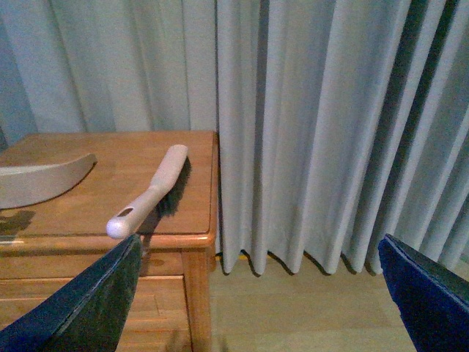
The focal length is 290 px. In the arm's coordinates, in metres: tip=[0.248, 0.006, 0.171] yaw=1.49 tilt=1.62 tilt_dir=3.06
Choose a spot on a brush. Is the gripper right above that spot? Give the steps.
Brush: pixel (150, 192)
Where the gripper would land: below the picture
Gap right in the picture ≈ -0.123 m
Gap up in the picture ≈ 0.257 m
Picture right, in the arm's axes = (cos(yaw), sin(yaw)) = (cos(1.49), sin(1.49)) = (0.081, 0.997)
Picture up, in the arm's axes = (-sin(yaw), cos(yaw)) = (-0.997, 0.081)
Move = gap right × picture right + gap up × picture up = -0.123 × (0.081, 0.997) + 0.257 × (-0.997, 0.081) = (-0.266, -0.102) m
Goal = tip + move = (0.248, 0.006) + (-0.266, -0.102) = (-0.018, -0.096) m
Distance to move = √((-0.266)² + (-0.102)²) = 0.285 m
Lined up (within 0.02 m)? 0.285 ≥ 0.02, so no
